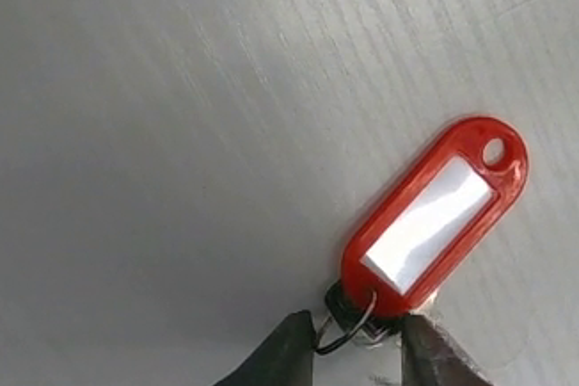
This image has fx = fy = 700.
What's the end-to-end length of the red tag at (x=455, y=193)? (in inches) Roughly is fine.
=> 2 inches.
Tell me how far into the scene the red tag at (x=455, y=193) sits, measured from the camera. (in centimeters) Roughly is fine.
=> 15 centimeters.
